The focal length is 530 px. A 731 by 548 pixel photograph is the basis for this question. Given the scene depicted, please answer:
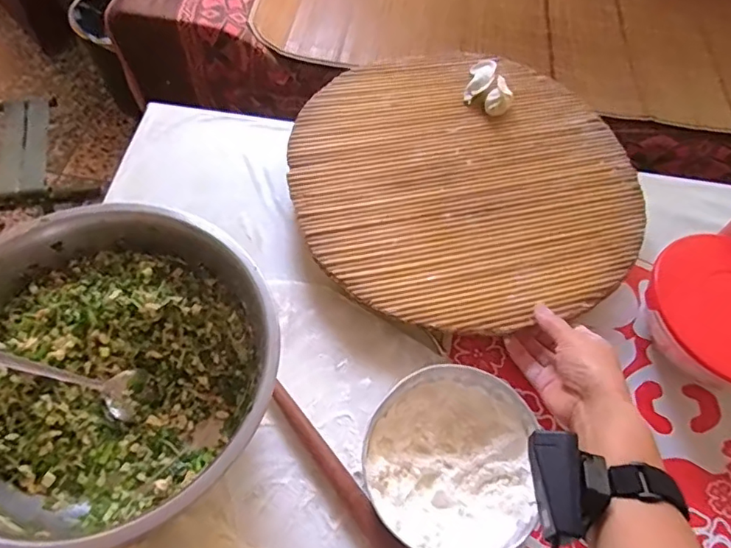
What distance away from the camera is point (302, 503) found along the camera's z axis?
0.45 meters

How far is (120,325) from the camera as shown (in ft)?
1.49

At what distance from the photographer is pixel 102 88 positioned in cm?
152.5

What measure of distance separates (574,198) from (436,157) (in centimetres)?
16.6

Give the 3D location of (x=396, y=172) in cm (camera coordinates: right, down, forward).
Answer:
(3.5, -11.7, 61.5)

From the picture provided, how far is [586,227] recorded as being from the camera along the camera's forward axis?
23.52 inches

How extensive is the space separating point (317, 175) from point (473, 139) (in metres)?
0.20

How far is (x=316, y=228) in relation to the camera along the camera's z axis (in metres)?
0.56

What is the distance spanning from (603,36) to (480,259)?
2.978 ft

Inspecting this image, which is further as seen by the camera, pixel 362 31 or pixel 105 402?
pixel 362 31

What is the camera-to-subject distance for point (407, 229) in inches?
22.56

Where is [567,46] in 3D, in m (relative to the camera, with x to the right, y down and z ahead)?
(0.432, -0.487, 1.142)

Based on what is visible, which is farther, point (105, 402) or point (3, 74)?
point (3, 74)

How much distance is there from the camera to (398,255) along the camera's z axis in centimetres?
55.3

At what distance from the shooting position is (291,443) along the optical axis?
0.48m

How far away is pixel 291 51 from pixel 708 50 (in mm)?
932

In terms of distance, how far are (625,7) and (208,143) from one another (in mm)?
1090

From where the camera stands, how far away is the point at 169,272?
0.48m

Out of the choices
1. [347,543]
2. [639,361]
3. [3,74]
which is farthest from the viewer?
[3,74]

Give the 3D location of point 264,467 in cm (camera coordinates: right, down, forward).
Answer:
(-8.8, 16.8, 46.4)

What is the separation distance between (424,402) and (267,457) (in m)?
0.15

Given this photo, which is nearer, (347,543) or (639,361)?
(347,543)

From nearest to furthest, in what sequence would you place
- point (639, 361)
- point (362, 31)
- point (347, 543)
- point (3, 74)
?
point (347, 543)
point (639, 361)
point (362, 31)
point (3, 74)
